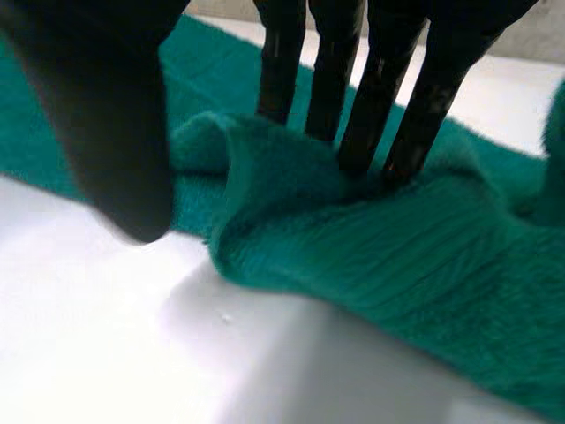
[request] In terms of distance to the camera, which is greater: the point at (502, 41) or the point at (210, 17)?
[reply] the point at (210, 17)
[request] Order the point at (310, 34) and the point at (471, 75) by distance to the camera: which is closest?
[reply] the point at (471, 75)
[request] Give me the range from the camera to the point at (244, 338).
[reply] 207 mm
[request] How far away from the viewer does the point at (302, 356) sit?
[reply] 198 mm
[request] The point at (302, 356) is how far from the point at (239, 345)?
[reply] 38 mm
[request] Compute the depth of the point at (239, 345) in camera coordinates.
[reply] 206 mm
